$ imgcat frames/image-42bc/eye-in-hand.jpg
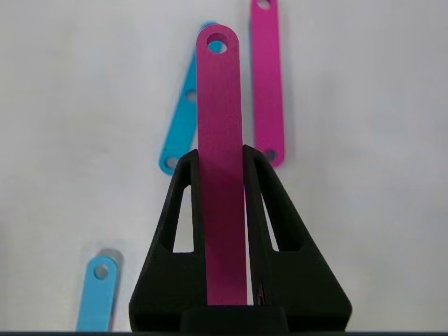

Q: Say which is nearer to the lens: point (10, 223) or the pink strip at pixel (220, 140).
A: The pink strip at pixel (220, 140)
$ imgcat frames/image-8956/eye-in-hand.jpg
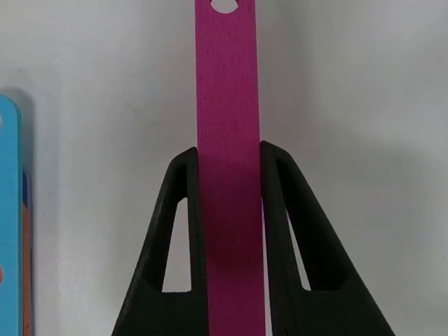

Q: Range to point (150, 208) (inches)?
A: 5.8 inches
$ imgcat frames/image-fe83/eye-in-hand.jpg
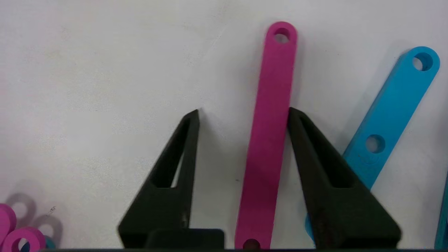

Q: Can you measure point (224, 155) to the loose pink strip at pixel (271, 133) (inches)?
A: 1.1 inches
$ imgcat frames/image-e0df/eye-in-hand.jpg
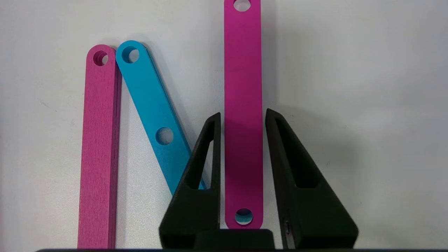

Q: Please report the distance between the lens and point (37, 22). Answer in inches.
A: 5.6 inches
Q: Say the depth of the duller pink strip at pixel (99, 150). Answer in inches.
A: 5.1 inches
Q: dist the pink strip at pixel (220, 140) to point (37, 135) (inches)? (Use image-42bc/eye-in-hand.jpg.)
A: 6.1 inches
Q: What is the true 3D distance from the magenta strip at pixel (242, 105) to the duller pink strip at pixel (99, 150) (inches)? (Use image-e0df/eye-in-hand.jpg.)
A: 3.4 inches
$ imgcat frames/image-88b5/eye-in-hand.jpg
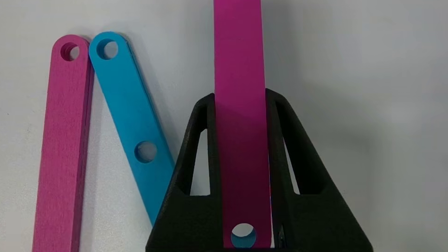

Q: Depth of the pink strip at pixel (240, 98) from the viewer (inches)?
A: 4.7 inches
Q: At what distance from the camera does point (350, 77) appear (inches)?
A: 5.6 inches
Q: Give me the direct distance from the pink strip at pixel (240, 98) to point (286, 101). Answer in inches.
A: 0.7 inches
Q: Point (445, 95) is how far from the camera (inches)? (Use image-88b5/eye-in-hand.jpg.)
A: 5.5 inches
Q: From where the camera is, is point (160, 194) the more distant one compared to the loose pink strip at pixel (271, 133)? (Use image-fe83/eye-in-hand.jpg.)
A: No
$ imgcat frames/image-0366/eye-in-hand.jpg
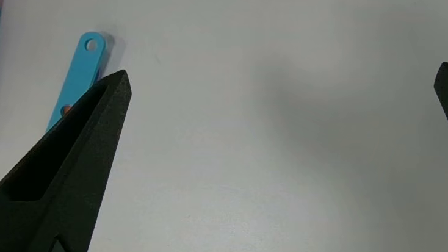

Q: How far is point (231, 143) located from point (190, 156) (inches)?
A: 1.2 inches
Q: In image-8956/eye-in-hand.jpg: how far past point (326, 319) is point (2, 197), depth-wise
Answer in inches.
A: 2.1 inches
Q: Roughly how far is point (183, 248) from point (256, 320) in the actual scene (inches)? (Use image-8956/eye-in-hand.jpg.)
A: 1.5 inches
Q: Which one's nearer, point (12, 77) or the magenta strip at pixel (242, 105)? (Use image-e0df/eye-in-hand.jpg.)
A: The magenta strip at pixel (242, 105)
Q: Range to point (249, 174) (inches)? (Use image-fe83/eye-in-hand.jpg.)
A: 4.6 inches
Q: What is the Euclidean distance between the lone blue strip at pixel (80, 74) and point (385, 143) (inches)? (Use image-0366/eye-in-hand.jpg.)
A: 8.4 inches
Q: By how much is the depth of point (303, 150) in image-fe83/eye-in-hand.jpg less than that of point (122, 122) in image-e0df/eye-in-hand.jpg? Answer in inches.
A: 1.0 inches
